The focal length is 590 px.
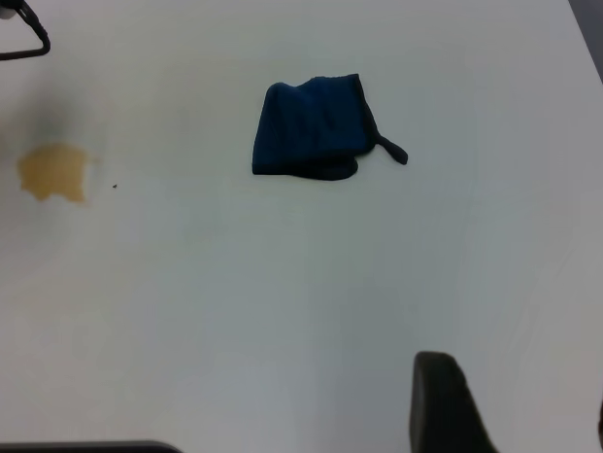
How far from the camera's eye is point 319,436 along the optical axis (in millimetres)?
450

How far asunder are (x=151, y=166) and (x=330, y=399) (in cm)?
29.3

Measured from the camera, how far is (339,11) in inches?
28.48

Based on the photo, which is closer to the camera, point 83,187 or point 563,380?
point 563,380

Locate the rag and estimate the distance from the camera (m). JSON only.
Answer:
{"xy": [311, 129], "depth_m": 0.602}

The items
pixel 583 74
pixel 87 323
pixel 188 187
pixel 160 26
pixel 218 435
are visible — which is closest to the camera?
pixel 218 435

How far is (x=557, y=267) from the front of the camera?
0.527 meters

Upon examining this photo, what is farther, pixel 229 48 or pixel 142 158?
pixel 229 48

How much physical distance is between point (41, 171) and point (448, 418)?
1.910 feet

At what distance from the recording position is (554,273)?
524 mm

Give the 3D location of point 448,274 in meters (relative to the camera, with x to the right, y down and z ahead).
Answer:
(0.130, 0.043, 0.525)

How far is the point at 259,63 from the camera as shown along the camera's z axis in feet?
2.219

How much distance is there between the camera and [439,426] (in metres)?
0.094

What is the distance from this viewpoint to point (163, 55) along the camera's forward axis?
0.685 metres

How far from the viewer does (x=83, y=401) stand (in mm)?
470

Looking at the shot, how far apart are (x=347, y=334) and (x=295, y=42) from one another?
0.368 metres

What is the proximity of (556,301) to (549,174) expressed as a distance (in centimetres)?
13.9

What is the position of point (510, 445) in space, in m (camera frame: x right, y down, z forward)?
(0.156, 0.164, 0.445)
